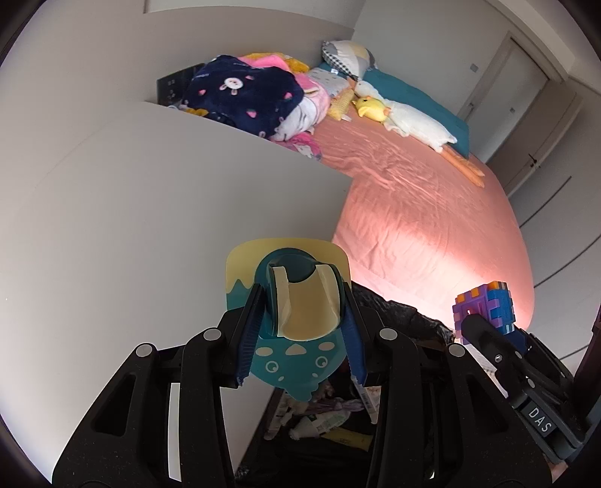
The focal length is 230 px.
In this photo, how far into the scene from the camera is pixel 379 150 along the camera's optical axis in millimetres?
1022

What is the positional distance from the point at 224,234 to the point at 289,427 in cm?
40.9

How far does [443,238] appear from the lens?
81.9cm

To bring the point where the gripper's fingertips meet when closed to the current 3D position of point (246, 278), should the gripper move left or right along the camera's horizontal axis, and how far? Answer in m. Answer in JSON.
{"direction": "left", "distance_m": 0.032}

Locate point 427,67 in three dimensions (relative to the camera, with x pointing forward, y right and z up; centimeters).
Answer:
(178.2, 144.5, 196.2)

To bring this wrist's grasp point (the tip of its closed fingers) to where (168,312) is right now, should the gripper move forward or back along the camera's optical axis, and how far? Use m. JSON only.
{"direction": "forward", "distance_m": 0.058}

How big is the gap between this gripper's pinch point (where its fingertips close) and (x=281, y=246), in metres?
0.035

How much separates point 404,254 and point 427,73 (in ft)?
8.047

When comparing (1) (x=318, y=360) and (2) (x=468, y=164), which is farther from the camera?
(2) (x=468, y=164)

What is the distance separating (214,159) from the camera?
1.015 ft

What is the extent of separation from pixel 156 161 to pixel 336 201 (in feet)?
0.909

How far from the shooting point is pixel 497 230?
100.5 centimetres

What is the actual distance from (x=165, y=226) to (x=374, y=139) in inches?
43.99

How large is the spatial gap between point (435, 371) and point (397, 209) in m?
0.840

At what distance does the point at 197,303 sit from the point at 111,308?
0.099 meters

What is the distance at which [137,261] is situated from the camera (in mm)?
203

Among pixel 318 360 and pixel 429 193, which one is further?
pixel 429 193

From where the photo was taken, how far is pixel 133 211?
0.230 m

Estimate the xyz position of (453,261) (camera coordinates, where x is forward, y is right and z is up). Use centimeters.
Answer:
(79.3, 62.5, -8.8)

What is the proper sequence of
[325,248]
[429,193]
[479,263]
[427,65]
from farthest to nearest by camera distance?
1. [427,65]
2. [429,193]
3. [479,263]
4. [325,248]

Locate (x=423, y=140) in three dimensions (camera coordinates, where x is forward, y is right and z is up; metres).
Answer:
(1.256, 0.803, 0.650)

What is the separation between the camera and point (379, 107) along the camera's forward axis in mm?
1150

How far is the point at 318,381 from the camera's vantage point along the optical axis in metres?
0.124

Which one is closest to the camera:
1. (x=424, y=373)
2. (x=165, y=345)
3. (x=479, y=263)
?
(x=424, y=373)

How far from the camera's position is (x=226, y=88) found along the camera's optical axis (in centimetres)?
41.9

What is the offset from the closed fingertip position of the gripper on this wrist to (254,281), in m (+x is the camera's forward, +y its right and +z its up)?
(0.001, -0.027, 0.010)

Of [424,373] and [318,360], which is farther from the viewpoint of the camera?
[318,360]
